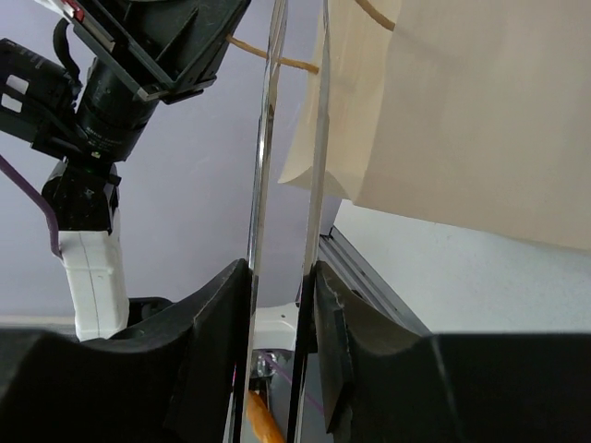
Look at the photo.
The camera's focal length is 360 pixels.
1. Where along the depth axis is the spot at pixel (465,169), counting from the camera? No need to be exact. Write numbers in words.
two hundred twenty-four millimetres
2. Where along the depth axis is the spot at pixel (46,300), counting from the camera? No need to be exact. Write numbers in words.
seven hundred seventy-four millimetres
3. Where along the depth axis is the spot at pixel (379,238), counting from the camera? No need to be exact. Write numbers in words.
six hundred eighty-two millimetres
